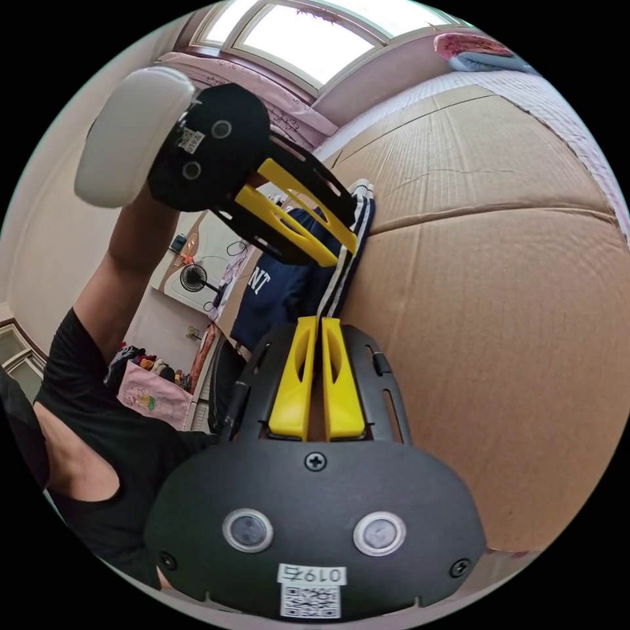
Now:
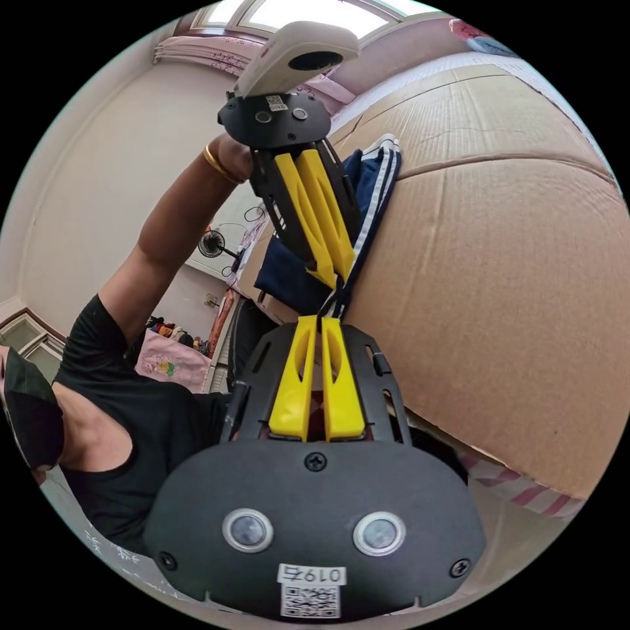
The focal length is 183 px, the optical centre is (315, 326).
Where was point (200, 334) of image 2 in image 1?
[182, 367]
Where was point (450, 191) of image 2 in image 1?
[425, 253]
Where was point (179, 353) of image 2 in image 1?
[160, 387]
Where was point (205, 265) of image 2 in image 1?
[186, 298]
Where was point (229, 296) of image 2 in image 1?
[210, 332]
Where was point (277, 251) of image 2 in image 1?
[250, 305]
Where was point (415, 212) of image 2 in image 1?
[385, 279]
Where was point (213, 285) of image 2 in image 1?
[195, 318]
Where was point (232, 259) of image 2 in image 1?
[214, 294]
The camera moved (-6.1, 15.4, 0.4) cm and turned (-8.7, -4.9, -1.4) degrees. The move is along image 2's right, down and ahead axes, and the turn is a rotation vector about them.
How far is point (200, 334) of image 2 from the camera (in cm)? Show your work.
Same point in image 1: (182, 367)
Lens distortion: too large to triangulate
Depth by eye ~ 495.7 cm
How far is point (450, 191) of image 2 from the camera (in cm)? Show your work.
Same point in image 1: (425, 253)
Lens distortion: too large to triangulate
Depth by eye ~ 37.6 cm
